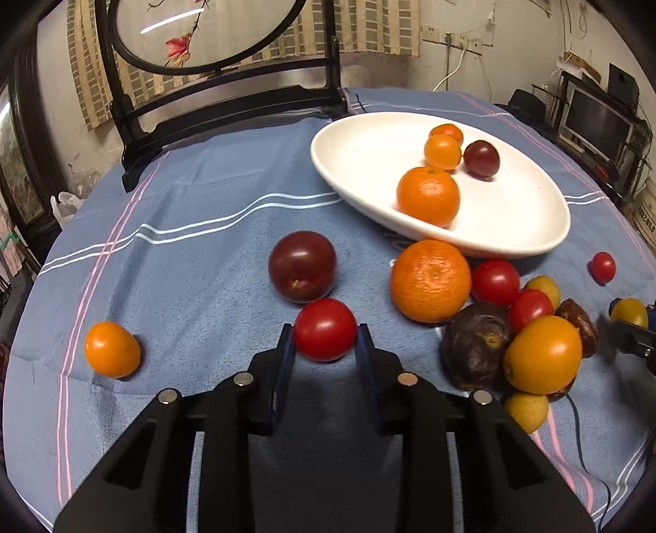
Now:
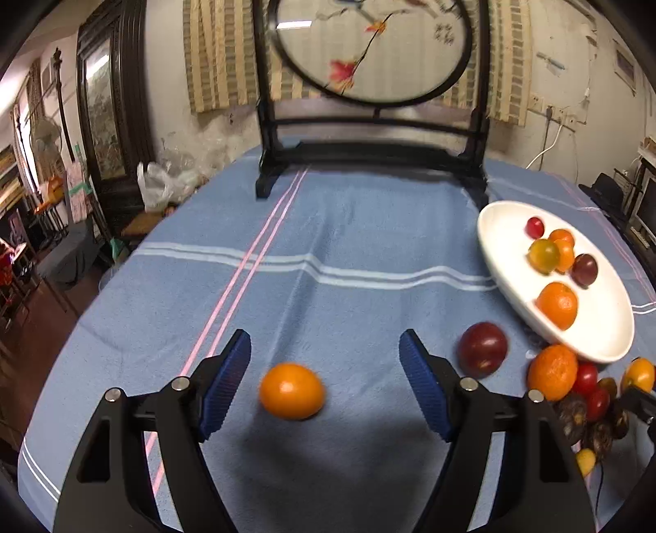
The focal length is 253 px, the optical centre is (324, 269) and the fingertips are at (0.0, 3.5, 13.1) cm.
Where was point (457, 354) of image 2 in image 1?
[272, 279]
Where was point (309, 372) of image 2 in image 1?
[120, 326]
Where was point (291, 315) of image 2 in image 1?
[122, 281]
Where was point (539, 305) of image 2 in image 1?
[400, 203]
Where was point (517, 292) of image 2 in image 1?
[355, 194]
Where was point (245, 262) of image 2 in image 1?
[104, 249]
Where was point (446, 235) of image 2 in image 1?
[290, 163]
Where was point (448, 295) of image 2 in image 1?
[275, 219]
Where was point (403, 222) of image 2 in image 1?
[250, 165]
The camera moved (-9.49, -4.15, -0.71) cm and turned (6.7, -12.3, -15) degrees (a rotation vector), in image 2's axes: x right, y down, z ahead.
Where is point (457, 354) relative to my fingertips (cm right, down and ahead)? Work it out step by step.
Same point in image 1: (272, 279)
Lens distortion: too large to triangulate
Depth by eye ≈ 15.4 cm
Right of the camera ≈ 9.5 cm
Down from the camera ≈ 6.0 cm
From the fingertips = (right, down, depth) - fingertips = (9.5, 6.0, 15.4) - (0.0, 3.5, 13.1) = (9.5, 2.5, 2.3) cm
Would the fingertips close on that exact spot? no
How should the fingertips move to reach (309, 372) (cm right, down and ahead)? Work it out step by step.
Same point in image 1: (120, 326)
Lens distortion: too large to triangulate
Depth by eye ≈ 13.5 cm
Right of the camera ≈ -0.9 cm
Down from the camera ≈ 5.8 cm
From the fingertips = (right, down, depth) - fingertips = (-0.9, 5.8, 13.5) - (0.0, 3.5, 13.1) = (-0.9, 2.3, 0.4) cm
Would the fingertips close on that exact spot? no
